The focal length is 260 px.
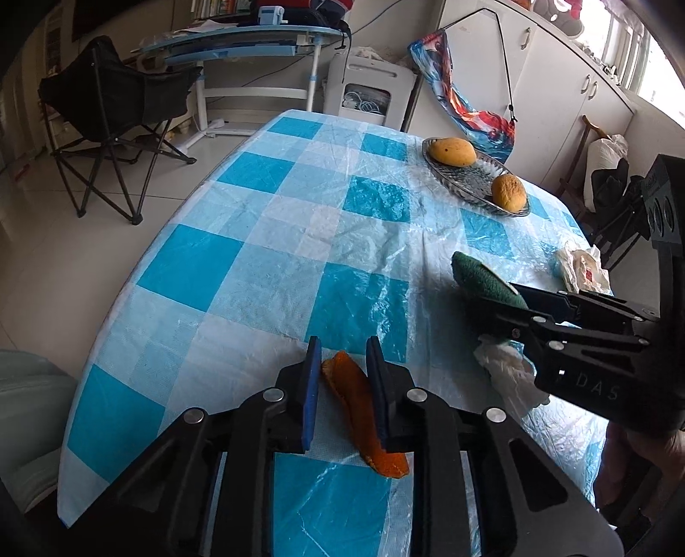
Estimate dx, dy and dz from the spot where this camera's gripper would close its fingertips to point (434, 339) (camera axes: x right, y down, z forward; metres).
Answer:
(0.054, 0.000, 0.013)

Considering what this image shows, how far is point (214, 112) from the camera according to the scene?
1.196 meters

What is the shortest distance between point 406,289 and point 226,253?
0.116m

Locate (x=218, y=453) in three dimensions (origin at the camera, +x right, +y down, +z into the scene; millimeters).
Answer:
(-37, 54, 61)

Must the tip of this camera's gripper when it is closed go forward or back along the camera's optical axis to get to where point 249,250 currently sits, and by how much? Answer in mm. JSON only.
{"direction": "forward", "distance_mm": 29}

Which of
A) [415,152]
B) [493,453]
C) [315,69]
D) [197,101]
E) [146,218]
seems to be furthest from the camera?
[197,101]

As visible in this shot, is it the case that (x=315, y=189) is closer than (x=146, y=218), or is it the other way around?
(x=315, y=189)

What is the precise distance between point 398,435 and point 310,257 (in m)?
0.121

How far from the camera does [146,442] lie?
8.0 cm

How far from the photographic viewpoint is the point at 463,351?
0.141 meters

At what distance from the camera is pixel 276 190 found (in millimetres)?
200

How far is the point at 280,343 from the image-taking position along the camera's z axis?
0.127m

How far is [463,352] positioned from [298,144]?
9.77 inches

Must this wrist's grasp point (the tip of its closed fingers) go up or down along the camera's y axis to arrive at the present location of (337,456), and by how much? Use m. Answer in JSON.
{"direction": "down", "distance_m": 0.044}

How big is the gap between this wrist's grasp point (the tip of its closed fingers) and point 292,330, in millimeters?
26

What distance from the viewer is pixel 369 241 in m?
0.183

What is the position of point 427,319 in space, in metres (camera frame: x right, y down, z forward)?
(0.052, 0.025, 0.151)

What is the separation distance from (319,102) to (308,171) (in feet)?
3.516

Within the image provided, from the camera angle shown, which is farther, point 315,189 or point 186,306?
point 315,189

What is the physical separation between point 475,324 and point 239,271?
5.63 inches

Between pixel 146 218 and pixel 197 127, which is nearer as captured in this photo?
pixel 146 218

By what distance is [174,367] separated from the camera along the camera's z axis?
0.349 ft

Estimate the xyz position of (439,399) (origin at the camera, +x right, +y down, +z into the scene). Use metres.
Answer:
(0.031, 0.038, 0.073)

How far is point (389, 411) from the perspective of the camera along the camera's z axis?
7.2 cm

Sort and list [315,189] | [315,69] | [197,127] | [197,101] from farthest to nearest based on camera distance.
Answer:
[197,127], [197,101], [315,69], [315,189]

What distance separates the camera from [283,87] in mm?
1049

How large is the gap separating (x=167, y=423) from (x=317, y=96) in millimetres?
1279
